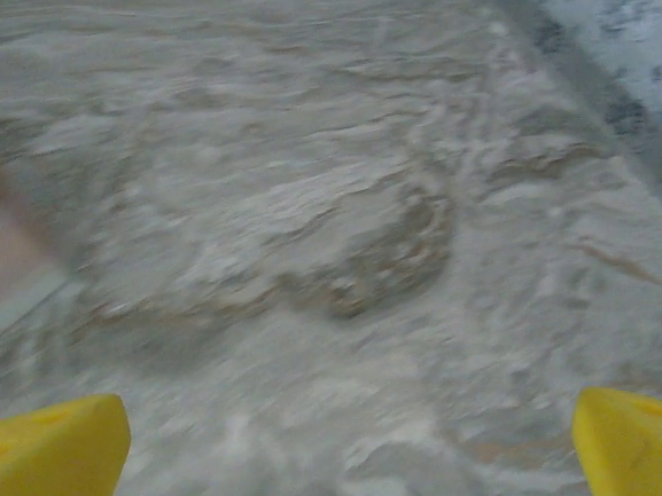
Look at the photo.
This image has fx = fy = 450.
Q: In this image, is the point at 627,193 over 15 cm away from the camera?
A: Yes.
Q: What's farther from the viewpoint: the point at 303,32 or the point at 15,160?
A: point at 303,32
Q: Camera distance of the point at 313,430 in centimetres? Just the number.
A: 20.0
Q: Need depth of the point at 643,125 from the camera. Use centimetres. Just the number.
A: 30.0
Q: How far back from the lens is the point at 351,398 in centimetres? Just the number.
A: 20.7
